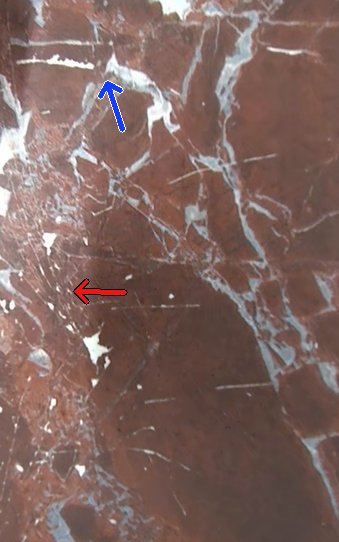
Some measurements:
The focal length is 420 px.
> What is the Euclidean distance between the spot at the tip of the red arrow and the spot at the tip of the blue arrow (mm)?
93
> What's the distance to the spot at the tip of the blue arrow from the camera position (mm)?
176
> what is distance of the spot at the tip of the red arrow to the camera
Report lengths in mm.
181
